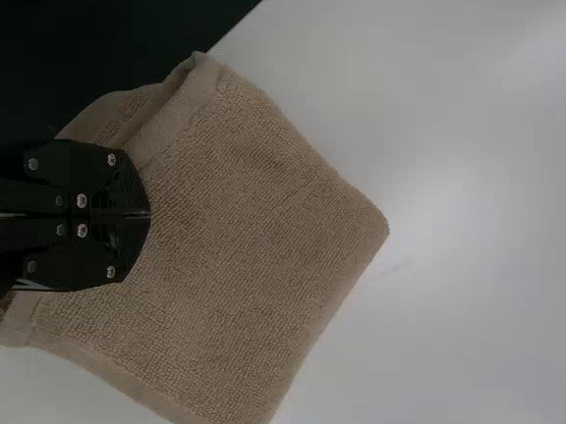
Which is the far one, the point at (384, 8) or the point at (75, 348)?

The point at (384, 8)

camera distance: the point at (389, 295) less than the point at (243, 159)? True or false?

False

The point at (453, 233) vs the point at (4, 325), which is nearer the lens?

The point at (4, 325)

Range to the point at (466, 316) in cm? Round it.

About 39 centimetres

What's the length of the vector from the point at (466, 316) to the point at (75, 348) in cm? Round it.

About 36 centimetres

What's the length of the vector from the point at (384, 8) to the point at (453, 233) in cm? Round it.

About 22 centimetres

